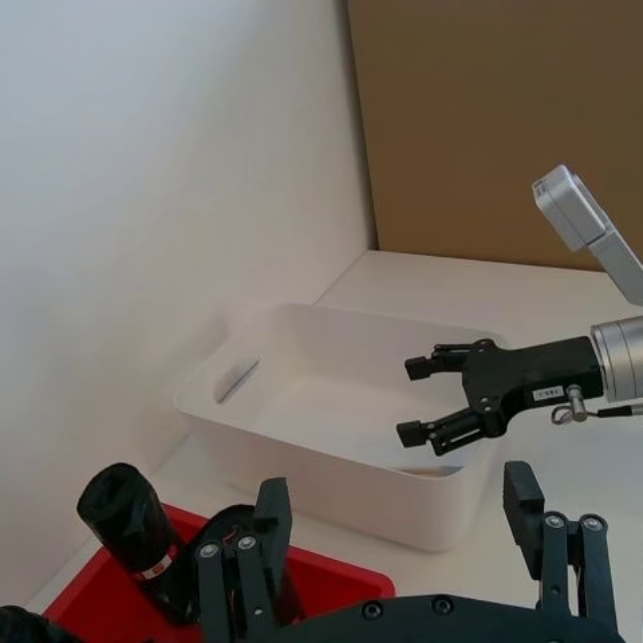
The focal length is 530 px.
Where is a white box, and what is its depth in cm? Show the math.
Position in the image: (308, 415)
Opposite edges: (320, 516), (352, 311)
Size in the image = √((352 - 320)² + (516 - 311)²) = 207 px
Real size ≈ 22.0 cm
Depth = focal length × real size / size in the image = 530 × 22.0 / 207 = 56.3 cm
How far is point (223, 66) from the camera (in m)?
0.597
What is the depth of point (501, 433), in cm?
36.6
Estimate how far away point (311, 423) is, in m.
0.611
